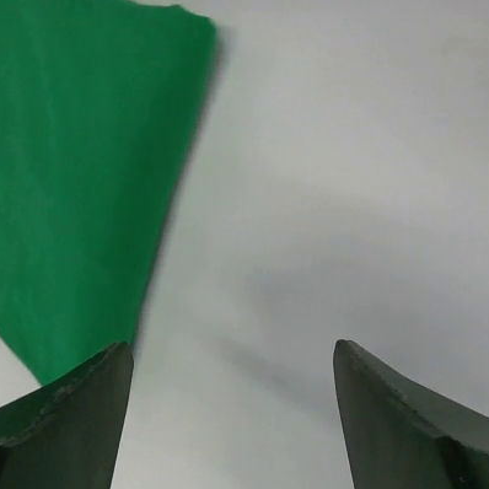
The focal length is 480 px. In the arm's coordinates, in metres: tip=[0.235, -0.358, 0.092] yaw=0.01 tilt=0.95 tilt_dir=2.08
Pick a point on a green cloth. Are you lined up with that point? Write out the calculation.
Green cloth: pixel (82, 91)
Where the gripper would land if lowered vertically: (326, 325)
Error right in the image ≈ -0.127 m
Error up in the image ≈ 0.116 m
Image right, in the arm's axes = (cos(yaw), sin(yaw)) = (cos(0.01), sin(0.01)) = (1.000, 0.010)
Image up, in the arm's axes = (-sin(yaw), cos(yaw)) = (-0.010, 1.000)
Move = error right × image right + error up × image up = -0.127 × (1.000, 0.010) + 0.116 × (-0.010, 1.000) = (-0.128, 0.115) m
Goal = tip + move = (0.235, -0.358) + (-0.128, 0.115) = (0.107, -0.243) m
Length of the move = √((-0.128)² + 0.115²) = 0.172 m
Lined up (within 0.02 m)? 0.172 ≥ 0.02, so no
